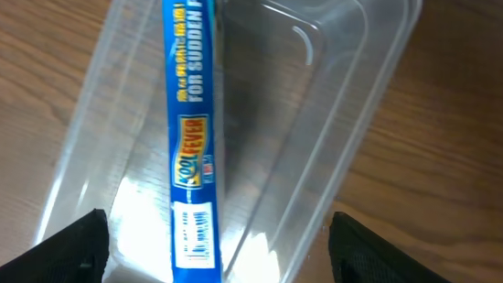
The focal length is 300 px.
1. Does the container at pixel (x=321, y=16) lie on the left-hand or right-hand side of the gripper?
Right.
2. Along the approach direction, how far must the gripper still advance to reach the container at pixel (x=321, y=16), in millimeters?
About 170mm.
